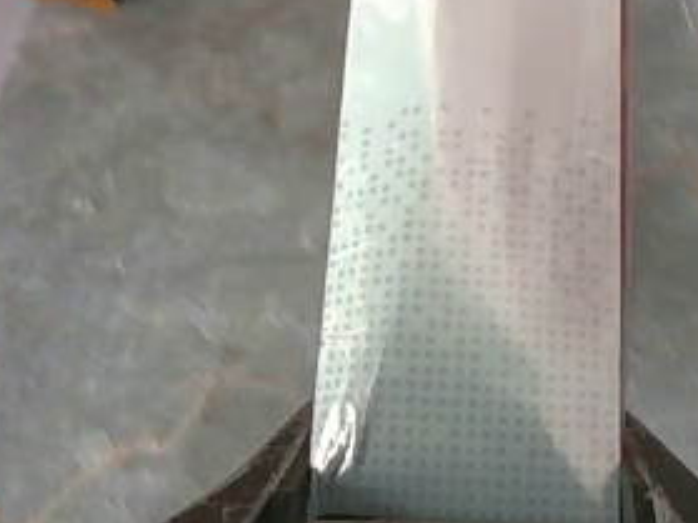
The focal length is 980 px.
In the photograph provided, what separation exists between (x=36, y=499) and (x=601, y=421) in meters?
0.433

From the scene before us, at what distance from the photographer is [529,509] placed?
110 millimetres

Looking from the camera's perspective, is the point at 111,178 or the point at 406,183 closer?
the point at 406,183

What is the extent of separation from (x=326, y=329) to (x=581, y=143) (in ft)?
0.132

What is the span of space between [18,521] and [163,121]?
0.212 m

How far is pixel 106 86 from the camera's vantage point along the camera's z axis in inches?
22.26

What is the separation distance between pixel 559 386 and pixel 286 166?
0.347 metres

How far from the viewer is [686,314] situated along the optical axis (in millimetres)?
309

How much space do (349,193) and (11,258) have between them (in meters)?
0.484

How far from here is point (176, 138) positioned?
51.1cm

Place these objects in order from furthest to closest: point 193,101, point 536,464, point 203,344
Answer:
point 193,101 → point 203,344 → point 536,464

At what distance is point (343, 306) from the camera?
0.121 meters

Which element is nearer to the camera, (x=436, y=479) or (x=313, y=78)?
(x=436, y=479)

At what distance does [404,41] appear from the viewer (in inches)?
5.22

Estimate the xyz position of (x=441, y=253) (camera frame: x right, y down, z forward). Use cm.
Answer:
(1.2, -0.1, 12.1)

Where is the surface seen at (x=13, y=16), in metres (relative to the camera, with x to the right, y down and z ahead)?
(-0.208, -0.154, 0.651)

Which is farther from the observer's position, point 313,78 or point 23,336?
point 23,336

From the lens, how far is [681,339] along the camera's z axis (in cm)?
30.8

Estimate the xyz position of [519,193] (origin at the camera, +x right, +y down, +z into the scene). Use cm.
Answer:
(2.2, -0.9, 12.3)

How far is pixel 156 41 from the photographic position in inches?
21.57

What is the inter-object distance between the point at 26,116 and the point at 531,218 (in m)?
0.539

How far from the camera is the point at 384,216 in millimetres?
124

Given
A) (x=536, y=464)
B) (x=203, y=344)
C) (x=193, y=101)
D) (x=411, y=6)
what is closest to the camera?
(x=536, y=464)
